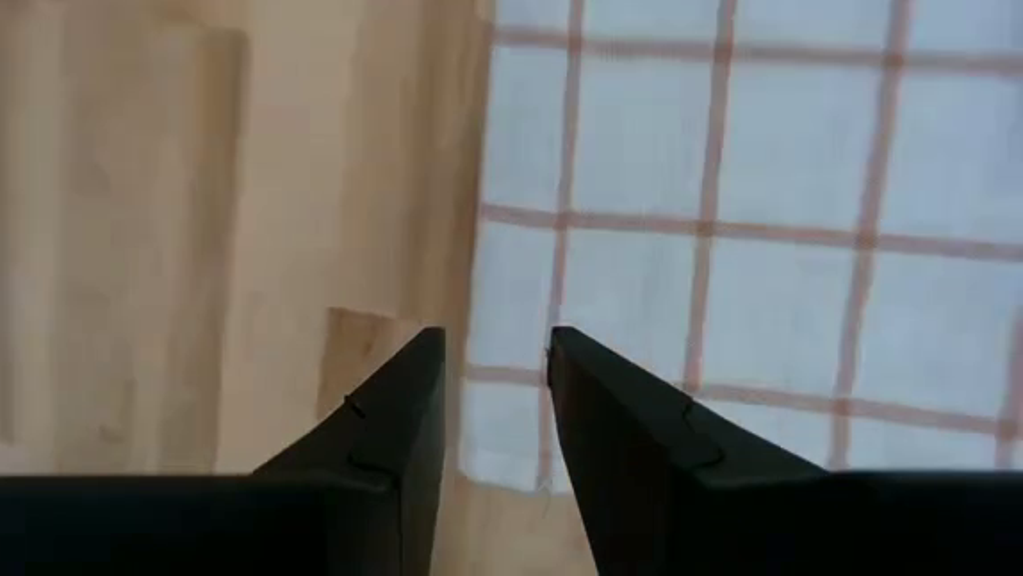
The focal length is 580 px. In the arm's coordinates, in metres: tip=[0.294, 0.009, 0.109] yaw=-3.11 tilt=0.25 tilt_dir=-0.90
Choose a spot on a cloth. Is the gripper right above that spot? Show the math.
Cloth: pixel (751, 189)
Going straight down, the gripper lands at: (523, 256)
Error right in the image ≈ 0.082 m
Error up in the image ≈ 0.026 m
Image right, in the arm's axes = (cos(yaw), sin(yaw)) = (cos(-3.11), sin(-3.11)) = (-1.000, -0.032)
Image up, in the arm's axes = (-sin(yaw), cos(yaw)) = (0.032, -1.000)
Move = error right * image right + error up * image up = 0.082 * (-1.000, -0.032) + 0.026 * (0.032, -1.000) = (-0.081, -0.029) m
Goal = tip + move = (0.294, 0.009) + (-0.081, -0.029) = (0.213, -0.020) m
Distance to move = sqrt((-0.081)^2 + (-0.029)^2) = 0.086 m
Lined up (within 0.02 m)? 0.086 >= 0.02, so no
